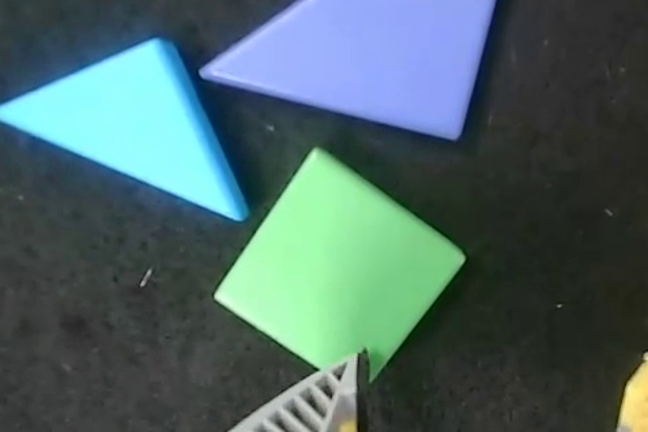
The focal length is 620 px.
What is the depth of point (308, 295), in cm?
11.9
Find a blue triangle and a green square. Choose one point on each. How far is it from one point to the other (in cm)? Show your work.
Blue triangle: at (128, 113), depth ≈ 10.9 cm
Green square: at (341, 273), depth ≈ 11.7 cm
Difference across the image ≈ 4.6 cm
Depth difference = 11.7 - 10.9 = 0.8 cm
Distance = sqrt(difference across the image^2 + depth difference^2) = sqrt(4.6^2 + 0.8^2) = 4.7 cm
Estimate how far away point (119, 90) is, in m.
0.107
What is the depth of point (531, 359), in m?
0.131
